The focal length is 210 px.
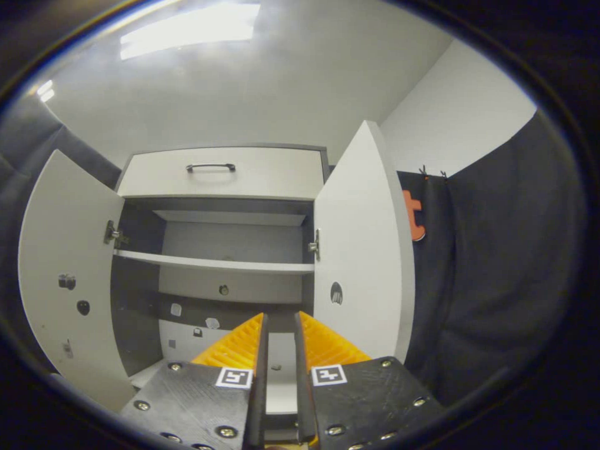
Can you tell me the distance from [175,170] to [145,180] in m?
0.082

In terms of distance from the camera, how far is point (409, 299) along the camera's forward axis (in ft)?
0.409

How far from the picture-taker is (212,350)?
80mm

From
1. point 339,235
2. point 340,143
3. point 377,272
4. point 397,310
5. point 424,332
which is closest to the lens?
point 397,310

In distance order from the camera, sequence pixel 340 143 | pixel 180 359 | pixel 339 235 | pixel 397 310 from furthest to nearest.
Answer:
pixel 340 143
pixel 180 359
pixel 339 235
pixel 397 310

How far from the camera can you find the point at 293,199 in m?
0.396

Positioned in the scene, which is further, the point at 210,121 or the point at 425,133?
the point at 210,121

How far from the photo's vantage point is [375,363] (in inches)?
2.58

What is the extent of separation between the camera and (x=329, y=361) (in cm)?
7.9

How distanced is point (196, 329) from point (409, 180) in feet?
3.720

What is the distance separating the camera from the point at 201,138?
167.5 centimetres

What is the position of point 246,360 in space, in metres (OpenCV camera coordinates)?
(-0.024, 0.077, 0.076)

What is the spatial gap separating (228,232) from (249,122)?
4.868 feet

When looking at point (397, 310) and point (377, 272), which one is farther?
point (377, 272)

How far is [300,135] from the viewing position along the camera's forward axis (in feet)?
6.051

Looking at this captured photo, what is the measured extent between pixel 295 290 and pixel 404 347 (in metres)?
0.524

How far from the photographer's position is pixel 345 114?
5.091 feet

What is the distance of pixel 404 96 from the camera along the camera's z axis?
1246 mm

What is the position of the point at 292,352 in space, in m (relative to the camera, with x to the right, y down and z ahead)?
(-0.013, 0.470, 0.534)

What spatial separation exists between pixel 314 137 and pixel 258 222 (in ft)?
5.426

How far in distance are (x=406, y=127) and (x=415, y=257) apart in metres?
1.277

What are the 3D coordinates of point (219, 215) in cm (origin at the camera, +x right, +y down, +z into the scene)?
(-22.9, -3.0, 54.1)

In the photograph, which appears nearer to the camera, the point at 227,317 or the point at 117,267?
the point at 117,267
